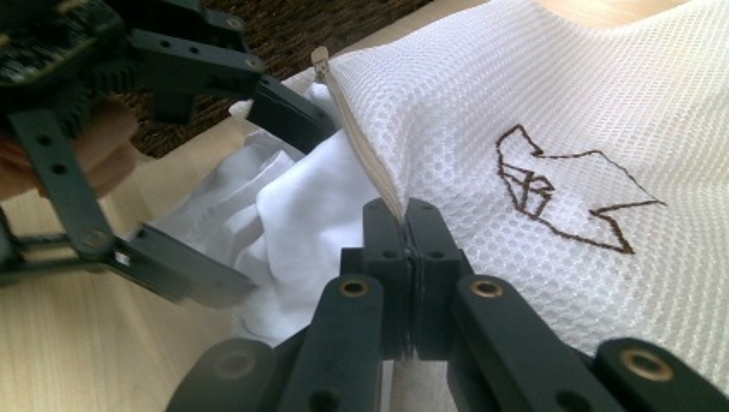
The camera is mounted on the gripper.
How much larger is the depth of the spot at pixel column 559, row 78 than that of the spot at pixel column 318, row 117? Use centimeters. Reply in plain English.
Around 3 cm deeper.

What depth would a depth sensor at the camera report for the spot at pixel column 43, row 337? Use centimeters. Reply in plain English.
It's 21 cm away.

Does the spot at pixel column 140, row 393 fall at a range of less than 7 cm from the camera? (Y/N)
N

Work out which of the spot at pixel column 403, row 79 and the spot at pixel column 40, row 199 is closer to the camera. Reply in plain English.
The spot at pixel column 403, row 79.

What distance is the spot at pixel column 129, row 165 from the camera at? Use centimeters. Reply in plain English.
The camera is 18 cm from the spot at pixel column 129, row 165.

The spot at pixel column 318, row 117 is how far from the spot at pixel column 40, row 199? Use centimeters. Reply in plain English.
Close to 25 cm.

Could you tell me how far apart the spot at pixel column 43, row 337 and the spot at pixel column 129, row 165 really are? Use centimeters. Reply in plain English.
Roughly 11 cm.

